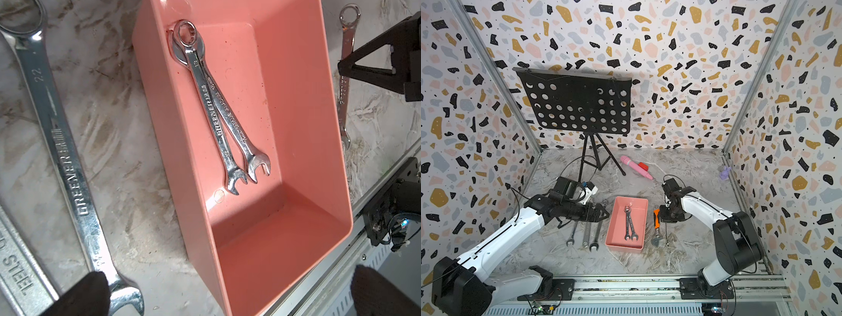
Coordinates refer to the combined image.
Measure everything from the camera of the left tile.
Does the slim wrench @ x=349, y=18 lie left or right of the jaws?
right
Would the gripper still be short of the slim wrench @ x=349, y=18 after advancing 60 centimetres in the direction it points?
no
